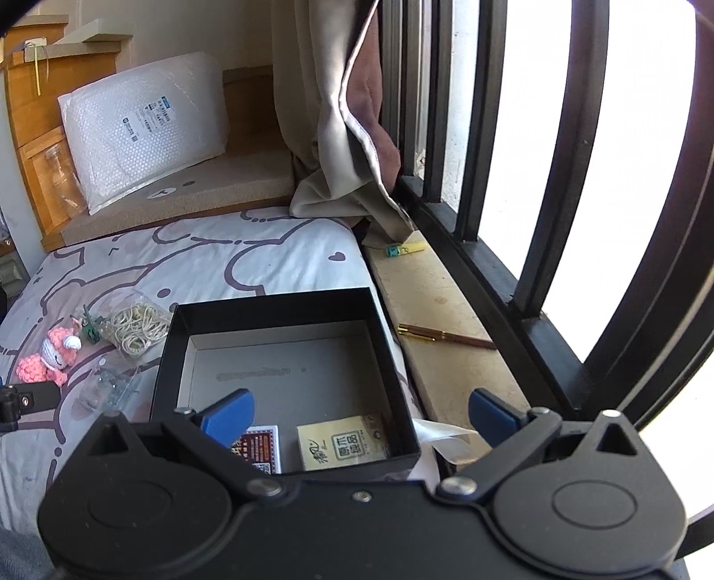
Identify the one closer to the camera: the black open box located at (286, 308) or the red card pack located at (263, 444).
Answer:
The red card pack is nearer.
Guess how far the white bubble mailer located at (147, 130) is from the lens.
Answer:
56.4cm or so.
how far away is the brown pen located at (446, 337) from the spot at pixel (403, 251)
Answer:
Best guess: 21.0cm.
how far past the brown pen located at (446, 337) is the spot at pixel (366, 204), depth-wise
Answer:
Roughly 12.9cm farther from the camera.
